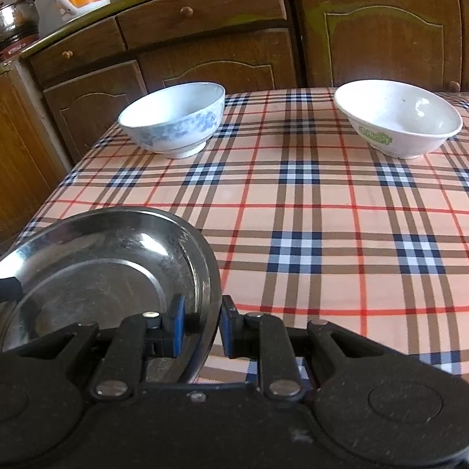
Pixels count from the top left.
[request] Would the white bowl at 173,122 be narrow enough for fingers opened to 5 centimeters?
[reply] nope
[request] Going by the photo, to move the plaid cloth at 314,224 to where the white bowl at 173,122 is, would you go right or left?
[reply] left
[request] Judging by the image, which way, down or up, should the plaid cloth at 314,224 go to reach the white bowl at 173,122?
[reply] up
